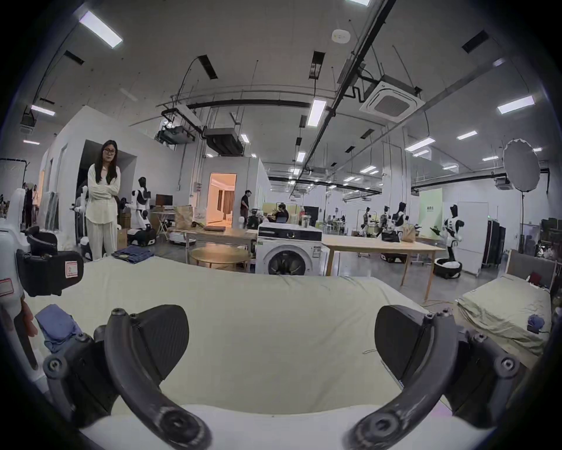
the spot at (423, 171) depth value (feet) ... 23.4
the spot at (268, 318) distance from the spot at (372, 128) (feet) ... 27.2
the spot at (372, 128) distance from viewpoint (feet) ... 19.7
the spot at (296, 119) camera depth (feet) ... 21.2
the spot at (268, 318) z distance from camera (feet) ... 1.9
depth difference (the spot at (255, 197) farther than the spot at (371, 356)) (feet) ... 20.1
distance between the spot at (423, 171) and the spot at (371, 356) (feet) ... 36.8
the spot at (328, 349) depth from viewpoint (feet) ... 1.3
